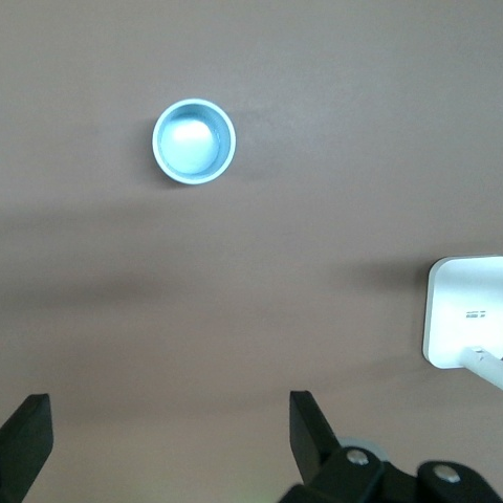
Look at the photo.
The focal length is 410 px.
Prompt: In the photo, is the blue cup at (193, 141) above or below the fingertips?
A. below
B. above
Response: B. above

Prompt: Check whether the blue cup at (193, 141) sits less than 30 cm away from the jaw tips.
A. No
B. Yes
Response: A. No

